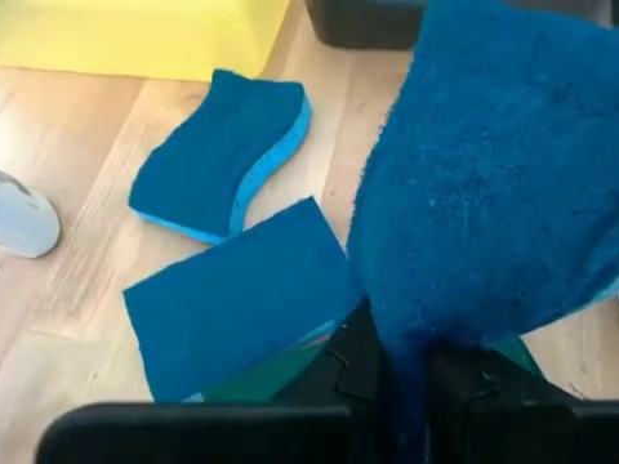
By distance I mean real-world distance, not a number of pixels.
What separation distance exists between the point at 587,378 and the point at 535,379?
0.469 feet

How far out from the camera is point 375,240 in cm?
8.7

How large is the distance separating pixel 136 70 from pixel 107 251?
0.427ft

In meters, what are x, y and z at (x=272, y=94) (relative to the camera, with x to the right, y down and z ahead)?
(-0.021, -0.081, 0.251)

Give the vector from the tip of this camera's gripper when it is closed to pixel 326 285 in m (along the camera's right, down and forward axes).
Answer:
(-0.012, 0.005, 0.086)

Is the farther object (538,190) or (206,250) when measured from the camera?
(206,250)

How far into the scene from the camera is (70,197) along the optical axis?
26.3 cm

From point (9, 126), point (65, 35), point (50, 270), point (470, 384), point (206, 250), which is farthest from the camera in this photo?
point (9, 126)

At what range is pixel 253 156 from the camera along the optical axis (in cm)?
23.3

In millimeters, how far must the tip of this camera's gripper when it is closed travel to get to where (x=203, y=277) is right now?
122

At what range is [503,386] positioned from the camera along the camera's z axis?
5.9 cm

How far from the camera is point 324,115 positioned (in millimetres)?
258

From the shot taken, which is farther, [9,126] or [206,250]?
[9,126]

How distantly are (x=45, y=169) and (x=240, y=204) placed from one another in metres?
0.14

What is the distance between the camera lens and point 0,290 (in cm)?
24.2

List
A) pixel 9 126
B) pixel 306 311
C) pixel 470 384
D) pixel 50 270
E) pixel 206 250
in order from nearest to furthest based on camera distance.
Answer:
1. pixel 470 384
2. pixel 306 311
3. pixel 206 250
4. pixel 50 270
5. pixel 9 126

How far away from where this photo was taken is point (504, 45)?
0.07 m

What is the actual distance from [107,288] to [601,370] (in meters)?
0.24

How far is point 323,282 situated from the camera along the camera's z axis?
19.4 centimetres

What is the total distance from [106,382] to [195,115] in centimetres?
15.0

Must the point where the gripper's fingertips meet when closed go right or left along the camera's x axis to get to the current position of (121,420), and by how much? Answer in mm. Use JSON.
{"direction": "left", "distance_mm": 37}

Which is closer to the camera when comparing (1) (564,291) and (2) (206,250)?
(1) (564,291)

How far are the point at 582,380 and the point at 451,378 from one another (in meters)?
0.15

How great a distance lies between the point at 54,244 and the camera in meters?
0.25

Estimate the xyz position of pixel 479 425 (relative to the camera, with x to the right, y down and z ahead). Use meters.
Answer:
(0.023, 0.026, 0.054)

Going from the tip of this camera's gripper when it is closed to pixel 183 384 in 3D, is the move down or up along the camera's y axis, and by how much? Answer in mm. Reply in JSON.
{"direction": "down", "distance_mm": 46}

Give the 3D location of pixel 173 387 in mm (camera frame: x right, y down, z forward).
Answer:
(-58, 67, 185)
